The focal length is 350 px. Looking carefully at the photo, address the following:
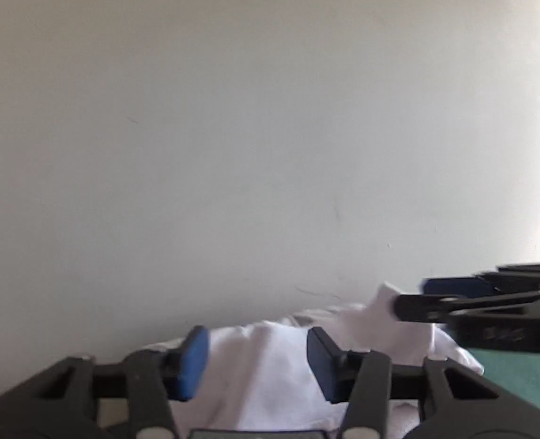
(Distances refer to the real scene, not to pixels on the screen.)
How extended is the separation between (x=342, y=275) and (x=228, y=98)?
259 millimetres

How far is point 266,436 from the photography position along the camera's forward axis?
5.9cm

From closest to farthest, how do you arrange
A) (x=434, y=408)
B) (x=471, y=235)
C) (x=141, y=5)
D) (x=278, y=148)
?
(x=434, y=408) < (x=141, y=5) < (x=278, y=148) < (x=471, y=235)

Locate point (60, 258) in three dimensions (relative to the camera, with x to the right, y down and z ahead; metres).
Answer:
(-0.198, 0.033, 0.292)

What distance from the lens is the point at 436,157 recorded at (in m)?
0.456

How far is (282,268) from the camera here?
40.3cm

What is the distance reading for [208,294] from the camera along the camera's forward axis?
0.370m

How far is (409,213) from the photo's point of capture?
1.527 feet

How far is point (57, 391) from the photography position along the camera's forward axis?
7.4 cm

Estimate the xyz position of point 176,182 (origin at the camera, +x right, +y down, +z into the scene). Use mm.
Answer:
(-87, -36, 324)

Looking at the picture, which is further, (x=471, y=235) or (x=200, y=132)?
(x=471, y=235)

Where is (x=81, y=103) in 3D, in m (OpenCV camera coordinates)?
(-0.161, -0.103, 0.264)

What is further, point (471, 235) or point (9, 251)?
point (471, 235)

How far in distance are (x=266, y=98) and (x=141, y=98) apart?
121mm

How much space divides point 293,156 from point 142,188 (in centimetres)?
15.8

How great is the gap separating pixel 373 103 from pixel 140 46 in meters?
0.263

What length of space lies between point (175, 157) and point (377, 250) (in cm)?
28.9

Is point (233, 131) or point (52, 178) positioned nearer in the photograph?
point (52, 178)

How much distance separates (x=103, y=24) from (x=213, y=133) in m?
0.148

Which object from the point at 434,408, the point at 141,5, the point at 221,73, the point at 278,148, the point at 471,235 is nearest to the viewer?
the point at 434,408

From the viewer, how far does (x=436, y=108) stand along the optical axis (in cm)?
43.2

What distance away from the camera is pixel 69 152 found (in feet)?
0.892

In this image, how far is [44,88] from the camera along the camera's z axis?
0.244 meters
